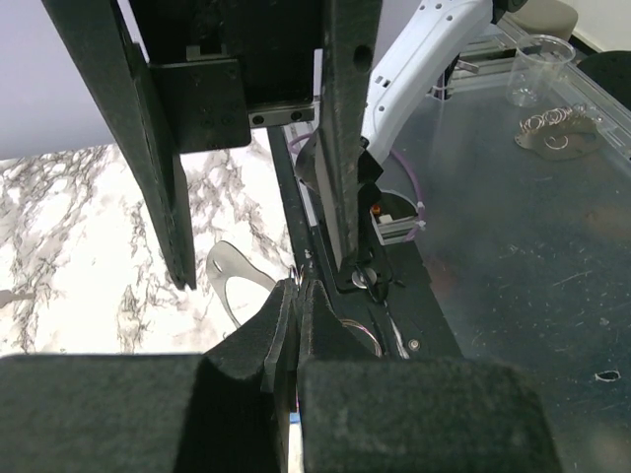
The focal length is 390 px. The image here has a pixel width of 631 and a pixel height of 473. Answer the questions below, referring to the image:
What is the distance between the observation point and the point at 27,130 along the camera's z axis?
62.6cm

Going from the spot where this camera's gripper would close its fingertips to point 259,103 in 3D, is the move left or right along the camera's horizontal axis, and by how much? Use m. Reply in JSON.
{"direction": "left", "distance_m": 0.021}

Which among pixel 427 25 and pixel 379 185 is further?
pixel 379 185

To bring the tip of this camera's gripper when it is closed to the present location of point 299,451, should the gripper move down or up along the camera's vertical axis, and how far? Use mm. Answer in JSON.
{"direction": "down", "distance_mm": 18}

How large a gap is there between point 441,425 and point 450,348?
0.423 m

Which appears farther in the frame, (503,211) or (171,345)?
(503,211)

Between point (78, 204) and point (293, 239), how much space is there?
32.7 centimetres

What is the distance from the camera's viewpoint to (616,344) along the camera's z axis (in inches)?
16.49

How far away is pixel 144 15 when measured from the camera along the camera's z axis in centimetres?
14.4

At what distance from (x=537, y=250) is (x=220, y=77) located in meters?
0.474

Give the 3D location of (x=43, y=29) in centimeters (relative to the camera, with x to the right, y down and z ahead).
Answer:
(-38.1, -29.4, 53.0)

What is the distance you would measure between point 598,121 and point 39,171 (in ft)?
3.047

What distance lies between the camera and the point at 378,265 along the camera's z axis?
1.571ft

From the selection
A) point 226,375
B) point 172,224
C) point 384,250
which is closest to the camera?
point 226,375

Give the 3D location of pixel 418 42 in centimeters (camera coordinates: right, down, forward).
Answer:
(10.1, -20.1, 38.7)

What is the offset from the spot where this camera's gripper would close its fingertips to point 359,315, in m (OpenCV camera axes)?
(0.054, 0.067, 0.299)

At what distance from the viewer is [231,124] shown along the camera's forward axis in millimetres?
185

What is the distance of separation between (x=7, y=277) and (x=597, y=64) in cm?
151.3

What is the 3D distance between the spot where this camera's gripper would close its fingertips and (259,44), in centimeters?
10.1

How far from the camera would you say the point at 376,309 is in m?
0.449

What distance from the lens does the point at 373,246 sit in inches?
19.58

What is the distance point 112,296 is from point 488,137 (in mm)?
607

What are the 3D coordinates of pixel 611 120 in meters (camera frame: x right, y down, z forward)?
(0.502, -0.206, 0.654)

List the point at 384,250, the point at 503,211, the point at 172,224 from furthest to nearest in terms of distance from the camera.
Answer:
the point at 503,211, the point at 384,250, the point at 172,224

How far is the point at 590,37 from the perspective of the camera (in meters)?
2.310

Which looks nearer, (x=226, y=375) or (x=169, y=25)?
(x=226, y=375)

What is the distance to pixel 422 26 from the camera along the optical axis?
15.29 inches
